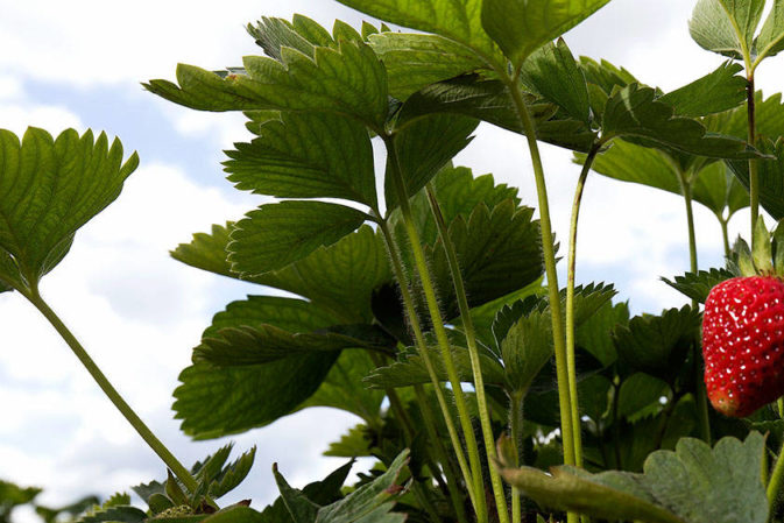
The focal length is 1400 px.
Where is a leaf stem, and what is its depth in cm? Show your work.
Pixel: (551, 274)
Edges: (515, 77), (572, 517)
Apparent size = sqrt((572 - 515)^2 + (517 - 77)^2) = 444 px
Actual size ≈ 10.3 cm
Depth = focal length * actual size / apparent size = 1400 * 10.3 / 444 = 32.5 cm
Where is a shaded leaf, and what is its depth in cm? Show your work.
Pixel: (306, 158)
Edges: (227, 156), (372, 161)
Apparent size = sqrt((372 - 227)^2 + (161 - 156)^2) = 145 px
Actual size ≈ 3.8 cm
Depth = focal length * actual size / apparent size = 1400 * 3.8 / 145 = 36.7 cm
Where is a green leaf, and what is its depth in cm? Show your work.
Pixel: (290, 83)
Edges: (147, 87), (386, 80)
Apparent size = sqrt((386 - 147)^2 + (87 - 80)^2) = 239 px
Actual size ≈ 5.5 cm
Depth = focal length * actual size / apparent size = 1400 * 5.5 / 239 = 32.2 cm
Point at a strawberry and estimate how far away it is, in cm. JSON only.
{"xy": [762, 324], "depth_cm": 30.1}
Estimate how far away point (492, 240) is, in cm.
40.4
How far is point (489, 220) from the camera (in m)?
0.400
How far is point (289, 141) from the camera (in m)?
0.363
